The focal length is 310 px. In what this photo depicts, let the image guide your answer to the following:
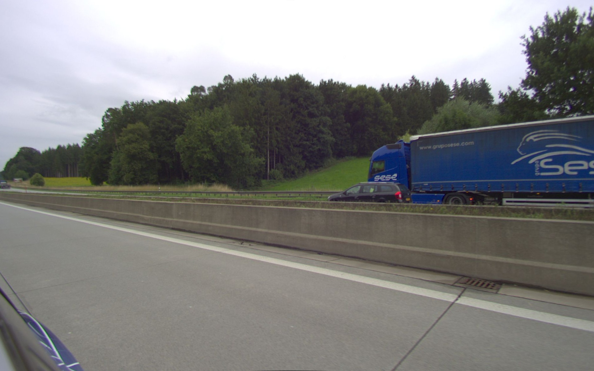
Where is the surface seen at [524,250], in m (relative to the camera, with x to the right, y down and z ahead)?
(3.50, 0.98, 4.66)

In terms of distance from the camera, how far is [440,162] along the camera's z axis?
16396 mm

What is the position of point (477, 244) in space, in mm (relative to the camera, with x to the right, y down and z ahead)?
(3013, 952, 5036)

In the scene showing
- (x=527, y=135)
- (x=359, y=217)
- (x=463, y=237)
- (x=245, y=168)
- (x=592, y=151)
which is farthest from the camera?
(x=245, y=168)

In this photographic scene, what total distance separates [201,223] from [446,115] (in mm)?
30730

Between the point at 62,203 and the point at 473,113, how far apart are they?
39.2 m

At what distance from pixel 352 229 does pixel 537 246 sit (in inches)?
121

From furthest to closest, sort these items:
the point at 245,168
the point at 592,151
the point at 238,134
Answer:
the point at 245,168, the point at 238,134, the point at 592,151

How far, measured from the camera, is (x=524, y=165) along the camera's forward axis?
14.0m

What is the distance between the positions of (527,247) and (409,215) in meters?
1.80

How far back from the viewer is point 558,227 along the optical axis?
173 inches

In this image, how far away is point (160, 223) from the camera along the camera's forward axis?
12068 millimetres

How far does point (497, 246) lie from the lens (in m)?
4.86

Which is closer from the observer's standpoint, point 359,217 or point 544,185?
point 359,217

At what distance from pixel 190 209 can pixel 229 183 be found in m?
49.5

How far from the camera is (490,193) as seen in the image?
50.6ft

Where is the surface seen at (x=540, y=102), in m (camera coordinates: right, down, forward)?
(18.36, -5.91, 22.86)

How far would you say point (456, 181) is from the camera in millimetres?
15904

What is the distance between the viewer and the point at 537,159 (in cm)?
1375

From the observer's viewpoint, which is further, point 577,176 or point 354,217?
point 577,176

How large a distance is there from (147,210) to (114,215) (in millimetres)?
3596

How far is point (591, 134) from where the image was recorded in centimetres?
1258
